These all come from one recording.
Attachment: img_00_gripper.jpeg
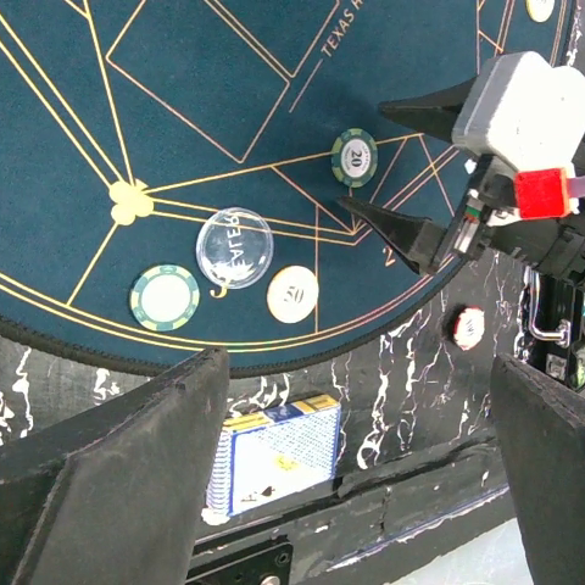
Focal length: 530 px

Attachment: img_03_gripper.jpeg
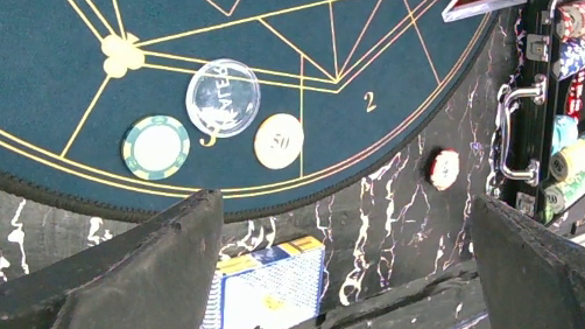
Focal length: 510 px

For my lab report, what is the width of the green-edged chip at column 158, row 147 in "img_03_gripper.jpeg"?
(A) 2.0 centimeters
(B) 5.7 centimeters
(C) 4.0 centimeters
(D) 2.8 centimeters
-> C
